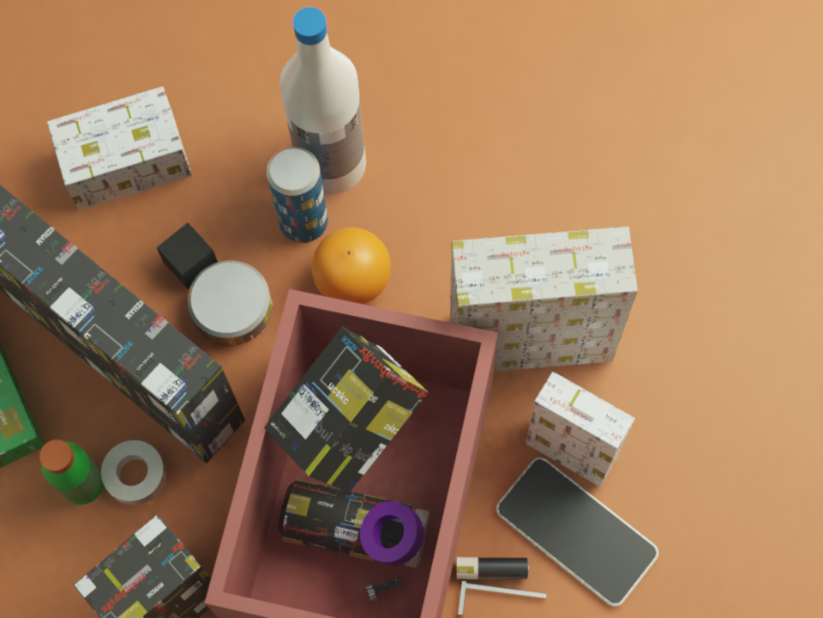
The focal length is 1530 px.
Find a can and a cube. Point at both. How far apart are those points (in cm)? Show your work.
Can: pixel (297, 194), depth: about 151.5 cm
Cube: pixel (186, 254), depth: about 159.0 cm
Offset in the image plane: about 13.4 cm
Depth offset = 159.0 - 151.5 = 7.5 cm
Total distance = sqrt(offset in the image plane^2 + depth offset^2) = sqrt(13.4^2 + 7.5^2) = 15.4 cm
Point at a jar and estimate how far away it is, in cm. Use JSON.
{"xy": [337, 520], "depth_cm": 147.3}
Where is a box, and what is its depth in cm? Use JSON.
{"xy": [546, 294], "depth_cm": 138.9}
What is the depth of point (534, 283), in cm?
139.3
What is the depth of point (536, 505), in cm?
153.1
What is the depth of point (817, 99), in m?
1.685
